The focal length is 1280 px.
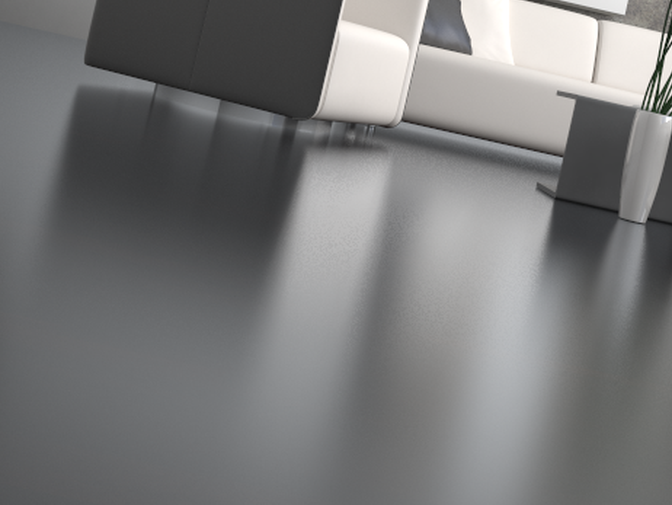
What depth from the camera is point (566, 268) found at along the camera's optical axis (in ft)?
7.65

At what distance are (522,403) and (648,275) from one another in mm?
1282

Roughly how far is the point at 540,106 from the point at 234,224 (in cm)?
350

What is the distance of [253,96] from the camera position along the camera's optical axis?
13.3ft

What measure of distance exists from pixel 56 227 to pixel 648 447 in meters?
0.78

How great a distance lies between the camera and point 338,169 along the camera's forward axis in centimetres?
320

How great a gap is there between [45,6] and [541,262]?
587 centimetres

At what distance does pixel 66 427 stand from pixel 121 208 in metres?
0.98

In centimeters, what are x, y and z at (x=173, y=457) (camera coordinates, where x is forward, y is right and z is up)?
(92, -11, -14)

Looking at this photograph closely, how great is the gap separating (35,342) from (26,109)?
192 centimetres

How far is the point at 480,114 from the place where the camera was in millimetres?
5273

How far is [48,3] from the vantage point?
24.9 feet

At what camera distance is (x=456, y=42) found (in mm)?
5497

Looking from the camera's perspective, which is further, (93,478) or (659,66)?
(659,66)

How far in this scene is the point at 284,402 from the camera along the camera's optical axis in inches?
43.7

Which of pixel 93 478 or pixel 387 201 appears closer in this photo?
pixel 93 478

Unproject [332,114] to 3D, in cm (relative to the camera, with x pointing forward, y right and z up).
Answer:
(410, -1, 44)

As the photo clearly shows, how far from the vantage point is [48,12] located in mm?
7614

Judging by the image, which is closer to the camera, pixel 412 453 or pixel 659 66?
pixel 412 453

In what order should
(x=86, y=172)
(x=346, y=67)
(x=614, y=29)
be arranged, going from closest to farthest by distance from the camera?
1. (x=86, y=172)
2. (x=346, y=67)
3. (x=614, y=29)

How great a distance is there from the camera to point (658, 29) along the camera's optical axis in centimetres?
792

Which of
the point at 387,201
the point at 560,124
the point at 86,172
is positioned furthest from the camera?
the point at 560,124

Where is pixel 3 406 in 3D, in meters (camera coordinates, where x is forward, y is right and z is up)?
(0.95, -0.23, -0.10)
